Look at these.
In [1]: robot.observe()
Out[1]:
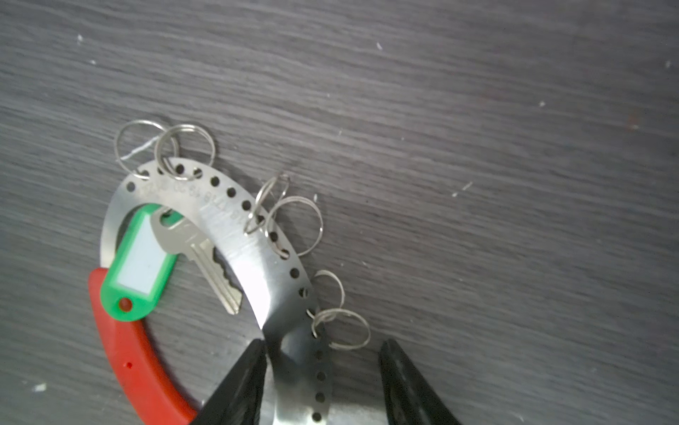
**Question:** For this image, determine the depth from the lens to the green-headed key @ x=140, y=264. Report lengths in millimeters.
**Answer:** ~101 millimeters.

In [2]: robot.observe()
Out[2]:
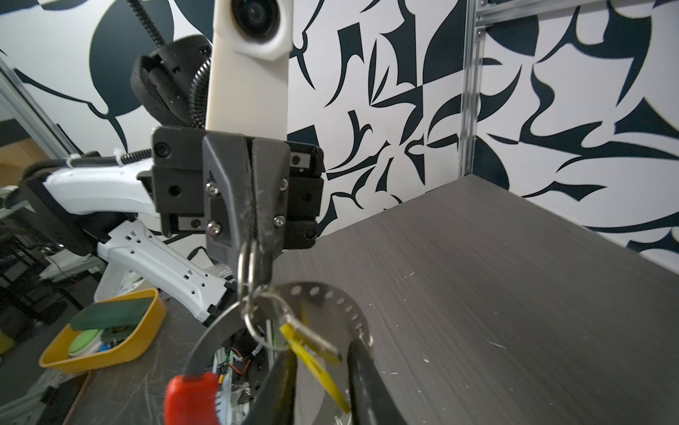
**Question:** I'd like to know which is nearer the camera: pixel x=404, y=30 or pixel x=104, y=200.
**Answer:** Pixel x=104, y=200.

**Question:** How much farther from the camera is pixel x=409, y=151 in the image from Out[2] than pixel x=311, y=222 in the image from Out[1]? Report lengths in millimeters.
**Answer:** 658 millimeters.

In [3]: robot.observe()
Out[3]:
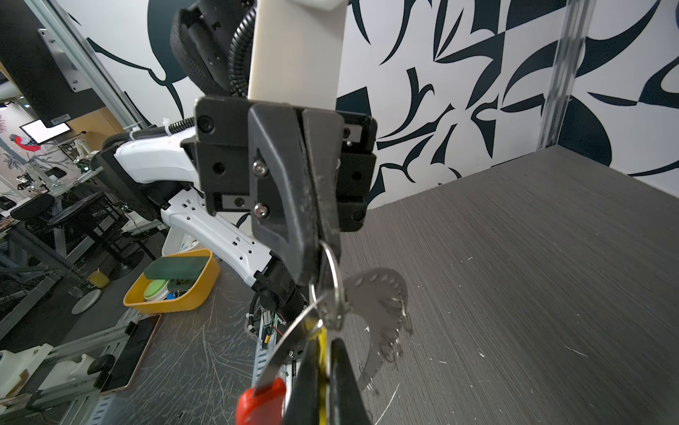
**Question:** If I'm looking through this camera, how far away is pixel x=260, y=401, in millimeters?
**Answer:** ~80 millimeters.

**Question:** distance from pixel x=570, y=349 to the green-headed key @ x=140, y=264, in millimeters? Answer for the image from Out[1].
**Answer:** ~175 millimeters.

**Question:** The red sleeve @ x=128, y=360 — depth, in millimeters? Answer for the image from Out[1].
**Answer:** ~103 millimeters.

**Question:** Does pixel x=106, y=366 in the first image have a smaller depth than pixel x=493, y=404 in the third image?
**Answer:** Yes.

